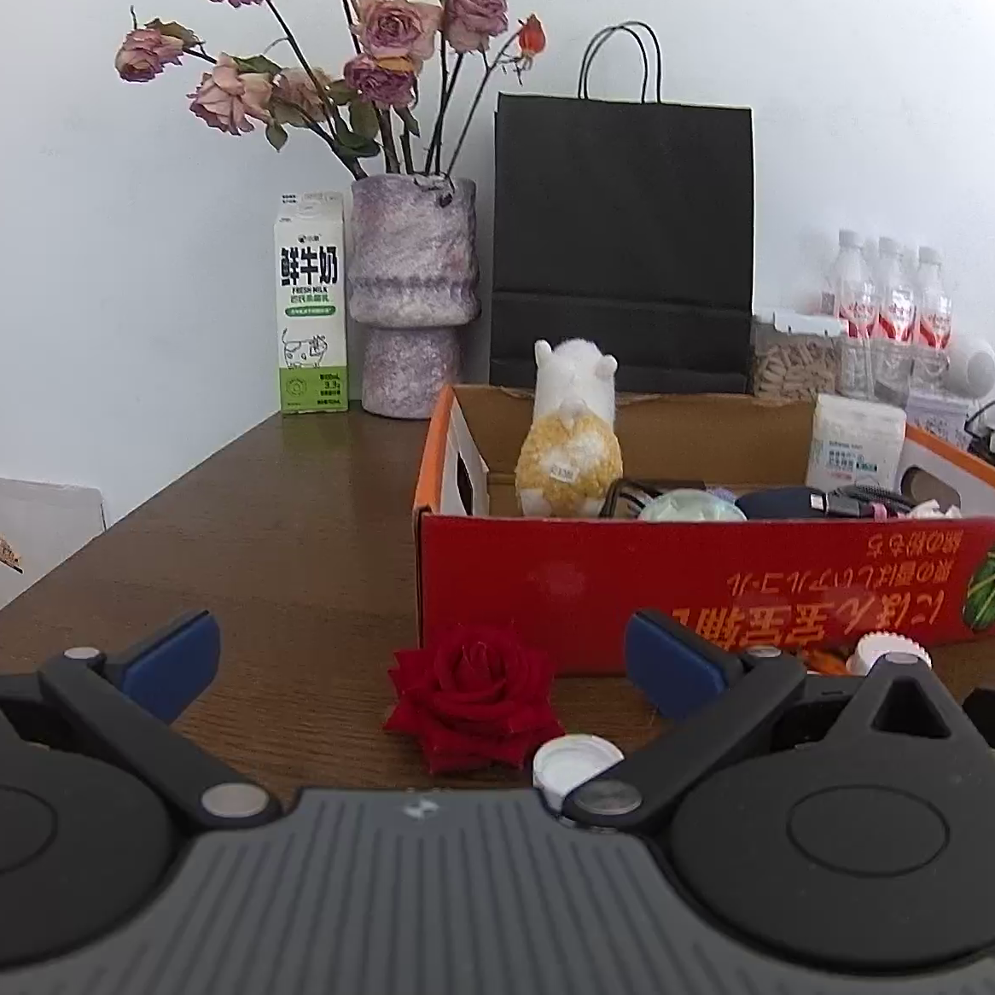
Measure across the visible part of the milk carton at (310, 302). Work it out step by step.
Actual span ≈ 6.9 cm
Opposite edges: (276, 304), (342, 302)
Apparent span = √((342 - 276)² + (304 - 302)²) = 66 px
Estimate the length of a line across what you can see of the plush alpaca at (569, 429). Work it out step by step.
Actual span ≈ 4.4 cm
Opposite edges: (528, 429), (614, 429)
Apparent span = 614 - 528 = 86 px
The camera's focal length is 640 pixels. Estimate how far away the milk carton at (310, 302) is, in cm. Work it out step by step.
Distance from the camera = focal length · actual span / apparent span = 640 · 6.9 / 66 = 66.9 cm
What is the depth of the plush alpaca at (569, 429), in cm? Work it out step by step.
Distance from the camera = focal length · actual span / apparent span = 640 · 4.4 / 86 = 32.7 cm
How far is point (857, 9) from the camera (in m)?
0.49
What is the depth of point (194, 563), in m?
0.34
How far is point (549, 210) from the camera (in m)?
0.55
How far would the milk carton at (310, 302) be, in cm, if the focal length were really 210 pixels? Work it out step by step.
Distance from the camera = focal length · actual span / apparent span = 210 · 6.9 / 66 = 22.0 cm
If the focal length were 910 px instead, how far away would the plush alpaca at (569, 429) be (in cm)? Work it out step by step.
Distance from the camera = focal length · actual span / apparent span = 910 · 4.4 / 86 = 46.6 cm
